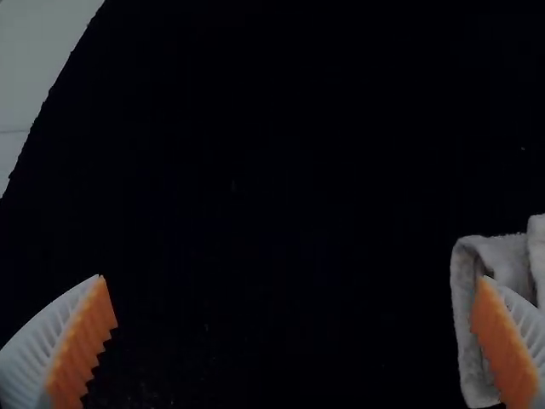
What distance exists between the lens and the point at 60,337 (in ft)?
0.324

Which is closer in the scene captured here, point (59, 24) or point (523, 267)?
point (523, 267)

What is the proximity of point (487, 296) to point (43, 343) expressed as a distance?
118 millimetres

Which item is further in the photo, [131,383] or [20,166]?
[20,166]

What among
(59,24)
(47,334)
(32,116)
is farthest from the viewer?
(59,24)

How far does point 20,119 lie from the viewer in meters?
0.289

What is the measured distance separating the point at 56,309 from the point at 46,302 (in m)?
0.123

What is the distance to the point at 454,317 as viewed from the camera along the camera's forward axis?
0.195m

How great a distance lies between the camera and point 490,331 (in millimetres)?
113

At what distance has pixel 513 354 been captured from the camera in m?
0.097

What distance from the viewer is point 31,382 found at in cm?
8.4

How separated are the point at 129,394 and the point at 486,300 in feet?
0.521

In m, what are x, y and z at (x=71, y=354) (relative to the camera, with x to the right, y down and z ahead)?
(-0.056, 0.035, 0.100)

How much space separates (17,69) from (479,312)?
0.388 m

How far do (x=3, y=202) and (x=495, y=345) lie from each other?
0.274 meters

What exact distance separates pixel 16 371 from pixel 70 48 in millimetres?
318

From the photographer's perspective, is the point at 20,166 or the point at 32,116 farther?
the point at 32,116

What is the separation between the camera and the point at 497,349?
10.7 centimetres

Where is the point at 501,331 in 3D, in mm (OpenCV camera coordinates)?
(52, 30, 105)

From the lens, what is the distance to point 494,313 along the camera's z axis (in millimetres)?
112

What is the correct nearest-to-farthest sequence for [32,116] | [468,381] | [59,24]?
[468,381] < [32,116] < [59,24]

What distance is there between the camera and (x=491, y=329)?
11.3cm

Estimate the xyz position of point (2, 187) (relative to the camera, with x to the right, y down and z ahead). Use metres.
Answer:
(-0.202, -0.017, 0.259)
